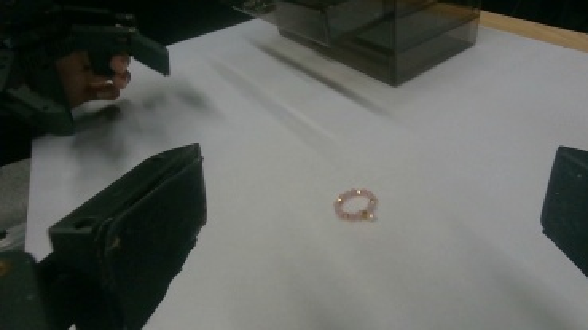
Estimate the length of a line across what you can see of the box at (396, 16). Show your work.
Actual size ≈ 23.7 cm
Opposite edges: (254, 16), (477, 16)
Apparent size = 477 - 254 = 223 px
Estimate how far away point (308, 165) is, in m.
0.270
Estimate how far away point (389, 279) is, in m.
0.189
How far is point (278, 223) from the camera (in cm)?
22.7
